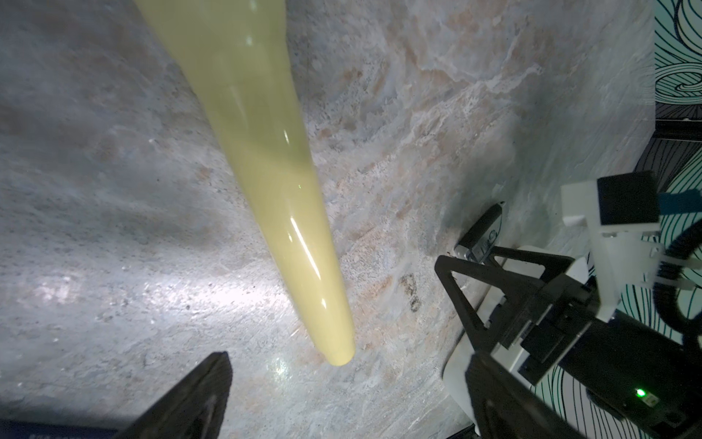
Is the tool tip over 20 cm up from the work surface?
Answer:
Nope
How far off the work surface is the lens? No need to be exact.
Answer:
13 cm
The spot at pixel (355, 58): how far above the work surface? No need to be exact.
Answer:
0 cm
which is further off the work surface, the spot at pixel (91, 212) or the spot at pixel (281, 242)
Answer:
The spot at pixel (281, 242)
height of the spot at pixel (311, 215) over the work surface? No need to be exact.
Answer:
3 cm
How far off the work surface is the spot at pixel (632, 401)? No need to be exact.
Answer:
14 cm
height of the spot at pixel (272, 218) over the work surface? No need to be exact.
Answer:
3 cm
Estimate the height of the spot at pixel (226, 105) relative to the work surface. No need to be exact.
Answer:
3 cm
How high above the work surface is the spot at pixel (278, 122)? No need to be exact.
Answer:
3 cm
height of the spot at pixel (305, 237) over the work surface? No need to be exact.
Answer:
3 cm
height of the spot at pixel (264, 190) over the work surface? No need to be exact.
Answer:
3 cm
